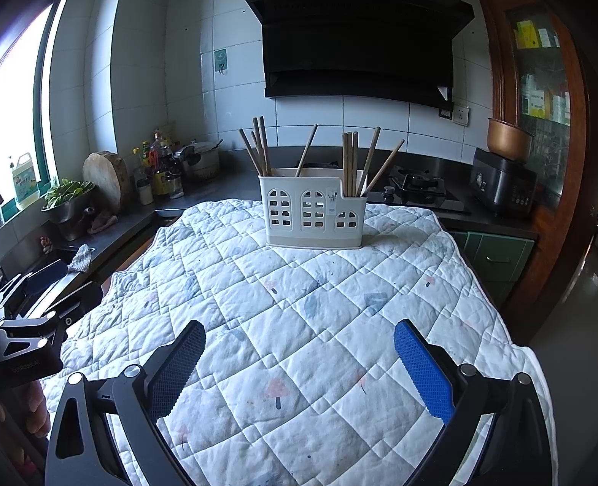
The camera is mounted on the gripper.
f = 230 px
sensor-to-gas hob at [417, 186] distance (inches) = 33.3
distance from camera to the white utensil holder at [313, 209] (inches) = 16.7
lens-to-quilted cloth at [299, 321] distance (inches) = 12.1
point [279, 132] range from camera (inches) = 43.8
point [427, 312] depth (from camera) (inches) = 11.9
point [378, 242] camera range (inches) = 18.8
point [330, 138] z-depth (inches) = 43.1
lens-to-point [475, 162] distance (inches) = 30.4
